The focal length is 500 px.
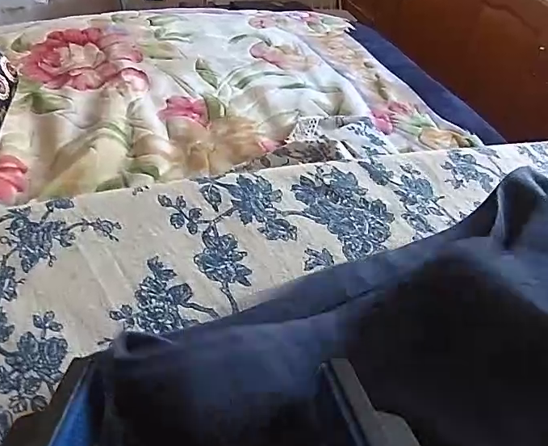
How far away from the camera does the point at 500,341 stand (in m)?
0.132

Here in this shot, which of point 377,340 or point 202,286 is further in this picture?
point 202,286

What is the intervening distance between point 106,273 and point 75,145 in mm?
545

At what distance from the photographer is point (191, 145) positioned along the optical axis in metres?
0.743

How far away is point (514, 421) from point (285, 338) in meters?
0.073

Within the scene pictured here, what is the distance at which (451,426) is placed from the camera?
0.128 meters

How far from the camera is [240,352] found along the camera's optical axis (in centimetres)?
13.2

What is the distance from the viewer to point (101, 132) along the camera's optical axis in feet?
2.348

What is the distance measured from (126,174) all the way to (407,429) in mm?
619

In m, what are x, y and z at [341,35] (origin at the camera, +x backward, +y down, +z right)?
(-1.241, -0.491, 0.187)

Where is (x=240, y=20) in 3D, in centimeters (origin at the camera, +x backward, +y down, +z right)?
(-120.8, -52.2, -7.5)

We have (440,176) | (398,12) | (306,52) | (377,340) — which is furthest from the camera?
(398,12)

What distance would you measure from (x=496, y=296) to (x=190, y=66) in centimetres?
91.9

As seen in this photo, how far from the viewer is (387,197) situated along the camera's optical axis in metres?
0.275

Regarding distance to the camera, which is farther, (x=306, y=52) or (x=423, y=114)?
(x=306, y=52)

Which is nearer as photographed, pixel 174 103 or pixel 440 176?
pixel 440 176

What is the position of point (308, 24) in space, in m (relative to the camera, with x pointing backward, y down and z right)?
(-1.263, -0.531, 0.103)

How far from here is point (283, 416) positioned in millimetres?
125

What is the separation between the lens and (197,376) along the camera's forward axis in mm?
125

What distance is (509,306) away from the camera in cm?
13.3

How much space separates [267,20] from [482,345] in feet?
4.054

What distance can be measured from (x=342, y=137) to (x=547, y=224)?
2.001 ft

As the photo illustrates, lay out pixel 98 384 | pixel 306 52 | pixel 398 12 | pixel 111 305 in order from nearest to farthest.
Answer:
pixel 98 384, pixel 111 305, pixel 306 52, pixel 398 12
